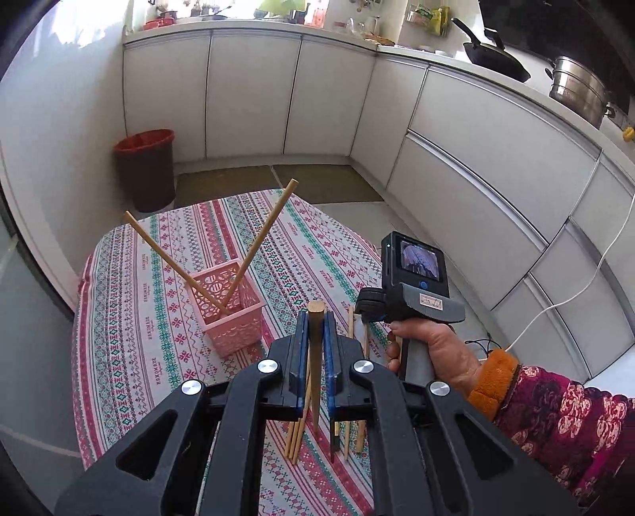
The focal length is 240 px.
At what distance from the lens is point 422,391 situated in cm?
7.0

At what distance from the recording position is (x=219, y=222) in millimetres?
477

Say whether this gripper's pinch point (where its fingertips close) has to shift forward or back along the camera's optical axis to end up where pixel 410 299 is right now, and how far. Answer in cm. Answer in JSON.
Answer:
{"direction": "forward", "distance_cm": 7.9}

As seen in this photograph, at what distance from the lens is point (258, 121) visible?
102.4 centimetres

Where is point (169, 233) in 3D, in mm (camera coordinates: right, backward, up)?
(-305, -435, 54)

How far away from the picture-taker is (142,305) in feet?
1.054

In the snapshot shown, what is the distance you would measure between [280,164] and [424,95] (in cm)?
82.8

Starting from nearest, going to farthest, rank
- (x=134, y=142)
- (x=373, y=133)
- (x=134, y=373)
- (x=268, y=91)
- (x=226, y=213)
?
(x=134, y=373), (x=226, y=213), (x=134, y=142), (x=268, y=91), (x=373, y=133)

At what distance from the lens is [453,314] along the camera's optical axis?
8.56 inches

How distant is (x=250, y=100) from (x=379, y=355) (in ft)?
3.695

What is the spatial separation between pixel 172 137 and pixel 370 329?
3.148 ft

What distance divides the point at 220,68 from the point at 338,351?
1.164 metres

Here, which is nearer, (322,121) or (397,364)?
(397,364)

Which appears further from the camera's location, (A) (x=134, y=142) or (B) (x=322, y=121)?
(B) (x=322, y=121)

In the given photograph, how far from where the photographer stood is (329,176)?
4.198ft

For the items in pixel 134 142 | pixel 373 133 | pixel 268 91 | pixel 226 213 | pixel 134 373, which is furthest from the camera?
pixel 373 133

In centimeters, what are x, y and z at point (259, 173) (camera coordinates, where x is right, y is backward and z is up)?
(-29.8, -118.4, 44.4)

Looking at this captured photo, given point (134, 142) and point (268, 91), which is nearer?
point (134, 142)

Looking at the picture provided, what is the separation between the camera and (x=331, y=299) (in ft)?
1.337

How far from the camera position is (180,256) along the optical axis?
40.6 cm

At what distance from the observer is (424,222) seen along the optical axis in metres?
0.950

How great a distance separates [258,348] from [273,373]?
27.1 cm

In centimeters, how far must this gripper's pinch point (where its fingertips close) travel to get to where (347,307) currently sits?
28.0

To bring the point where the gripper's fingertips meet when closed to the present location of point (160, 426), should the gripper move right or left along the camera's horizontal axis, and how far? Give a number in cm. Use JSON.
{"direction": "left", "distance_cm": 4.6}

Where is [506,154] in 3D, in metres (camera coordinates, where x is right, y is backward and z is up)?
(0.577, -0.531, 0.322)

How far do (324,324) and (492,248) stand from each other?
2.594ft

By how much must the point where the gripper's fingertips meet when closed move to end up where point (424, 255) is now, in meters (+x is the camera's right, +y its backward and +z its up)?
(0.133, -0.153, 0.040)
